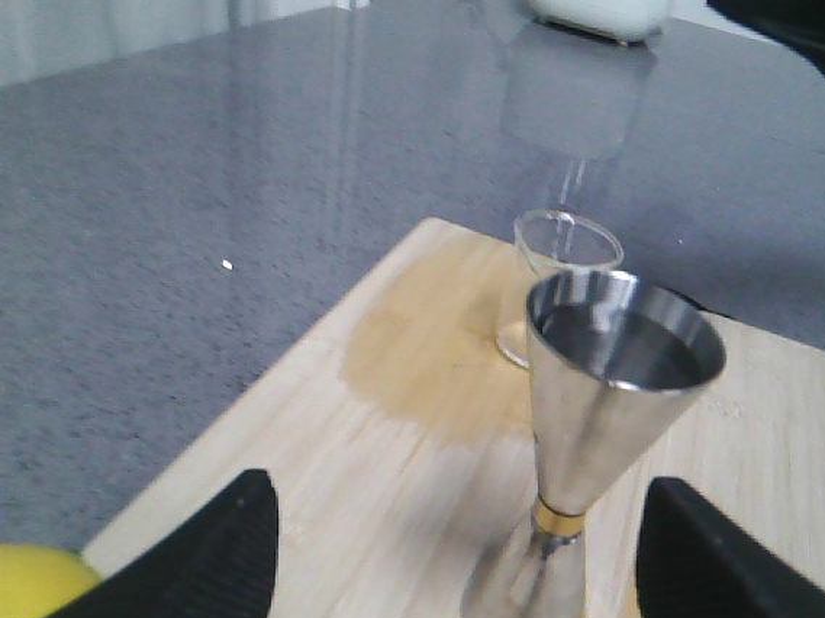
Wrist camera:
how much further forward from the gripper tips to the lemon @ column 39, row 576 Answer: 0.033 m forward.
pointing at the lemon @ column 39, row 576: required horizontal and vertical move Answer: Shift it 0.093 m to the left and 0.037 m down.
In this image, how far are the gripper's fingertips from the jigger @ column 624, row 354? Answer: Close to 0.083 m.
